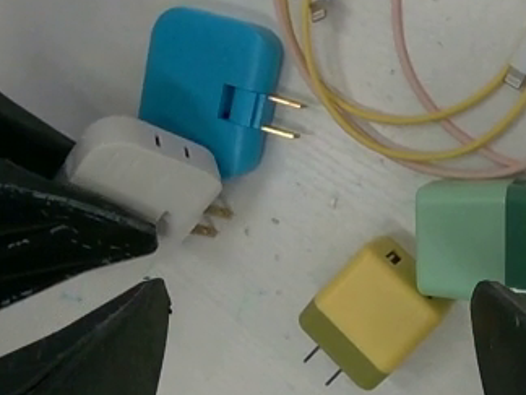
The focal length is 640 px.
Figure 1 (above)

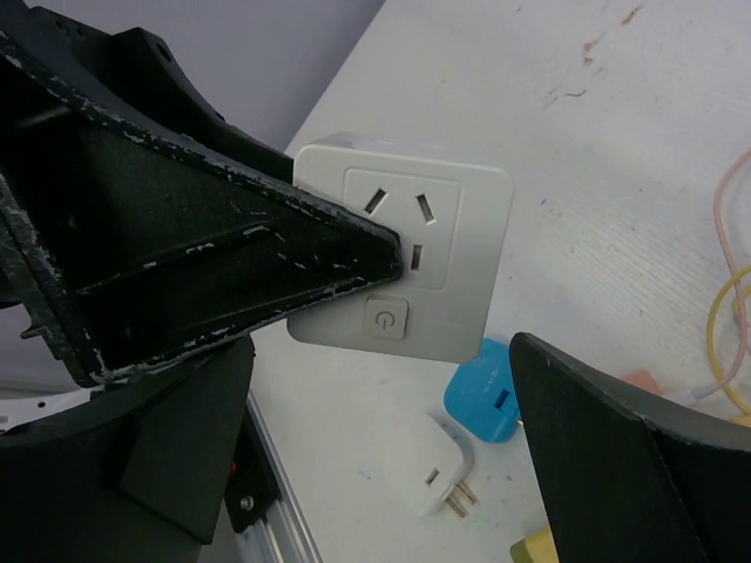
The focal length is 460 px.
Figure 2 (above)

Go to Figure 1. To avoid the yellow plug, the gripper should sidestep left.
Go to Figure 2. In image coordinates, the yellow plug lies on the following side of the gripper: right.
